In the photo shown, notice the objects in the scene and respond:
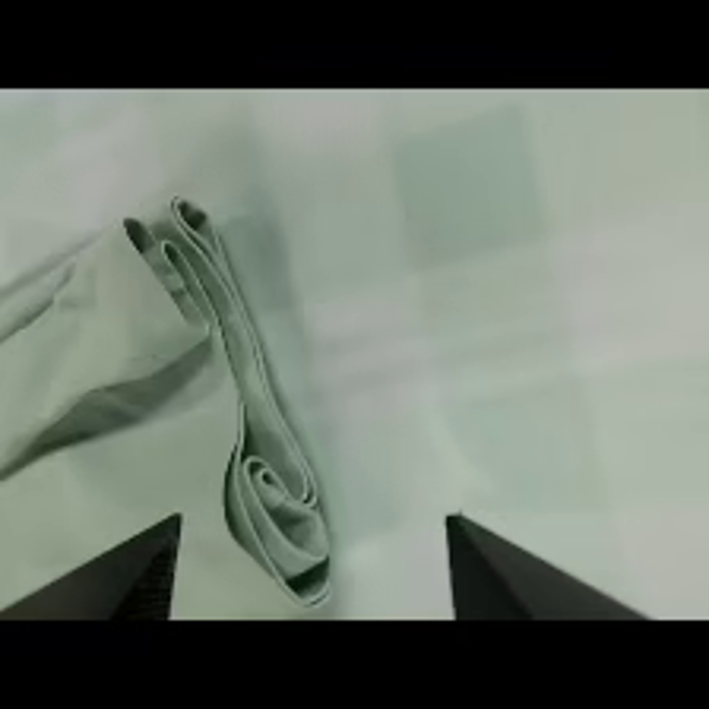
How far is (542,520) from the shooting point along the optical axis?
0.671ft

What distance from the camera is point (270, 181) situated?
230mm

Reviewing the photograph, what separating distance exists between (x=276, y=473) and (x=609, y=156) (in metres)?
0.13

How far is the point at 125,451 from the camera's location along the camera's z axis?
26.6 cm

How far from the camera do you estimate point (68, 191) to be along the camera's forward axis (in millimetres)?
265

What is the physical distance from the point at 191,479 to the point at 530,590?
0.14 m

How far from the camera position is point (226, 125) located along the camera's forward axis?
0.23 m

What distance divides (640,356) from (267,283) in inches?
4.44

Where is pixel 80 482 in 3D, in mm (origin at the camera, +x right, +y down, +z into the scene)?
(-85, 33, 274)

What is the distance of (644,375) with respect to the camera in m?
0.19

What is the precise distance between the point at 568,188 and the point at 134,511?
0.18m

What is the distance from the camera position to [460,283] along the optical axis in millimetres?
208

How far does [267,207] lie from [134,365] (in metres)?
0.07

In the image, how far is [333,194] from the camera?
0.22 meters

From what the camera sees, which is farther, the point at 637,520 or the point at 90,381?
the point at 90,381

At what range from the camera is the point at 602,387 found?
0.637 feet

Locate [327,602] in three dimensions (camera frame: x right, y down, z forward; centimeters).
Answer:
(0.7, 6.9, 24.0)

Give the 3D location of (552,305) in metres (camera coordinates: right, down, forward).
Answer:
(0.067, -0.024, 0.198)

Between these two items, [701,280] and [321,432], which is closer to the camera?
[701,280]

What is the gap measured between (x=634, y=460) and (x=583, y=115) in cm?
9.1

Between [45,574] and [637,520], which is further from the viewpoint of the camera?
[45,574]
